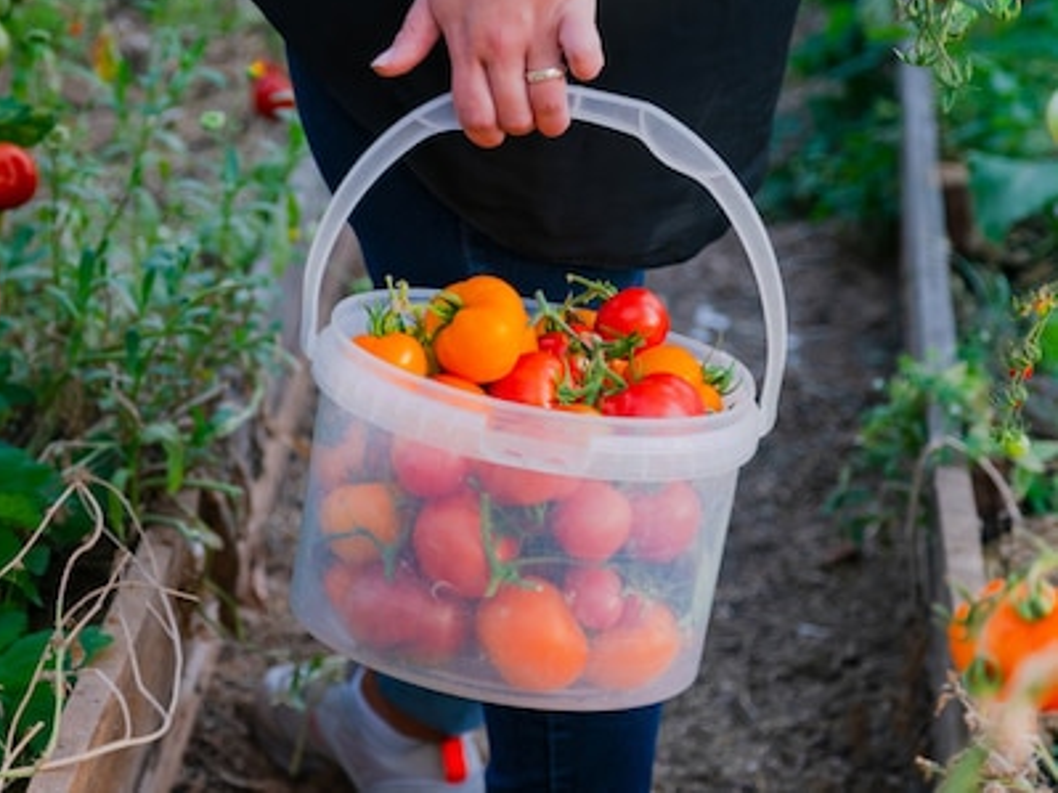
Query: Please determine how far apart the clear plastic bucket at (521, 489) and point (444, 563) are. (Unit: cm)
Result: 5 cm
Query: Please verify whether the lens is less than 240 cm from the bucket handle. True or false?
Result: true
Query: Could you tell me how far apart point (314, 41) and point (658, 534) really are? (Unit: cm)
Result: 29 cm
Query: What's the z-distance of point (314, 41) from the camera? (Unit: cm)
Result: 147 cm
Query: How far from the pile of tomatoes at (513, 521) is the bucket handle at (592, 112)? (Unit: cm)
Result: 19 cm
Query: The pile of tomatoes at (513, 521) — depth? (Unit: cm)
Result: 136 cm
